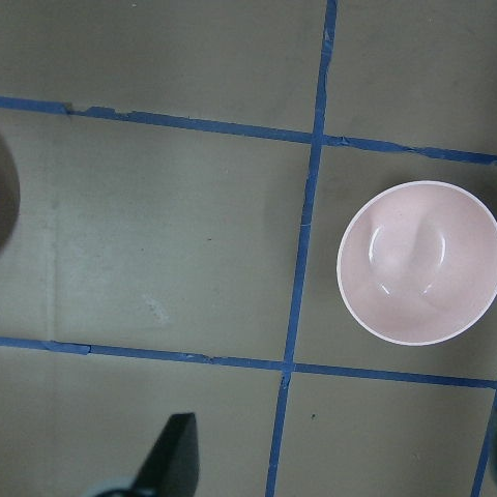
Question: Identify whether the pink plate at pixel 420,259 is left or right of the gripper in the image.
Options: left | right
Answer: right

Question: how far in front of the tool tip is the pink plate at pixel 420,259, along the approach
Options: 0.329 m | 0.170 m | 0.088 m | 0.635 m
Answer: 0.329 m

